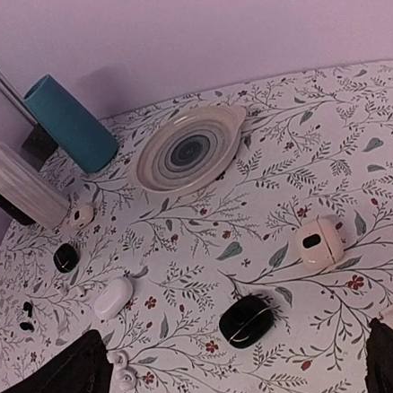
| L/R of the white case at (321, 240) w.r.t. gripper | right |
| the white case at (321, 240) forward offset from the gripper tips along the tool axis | 0.183 meters |
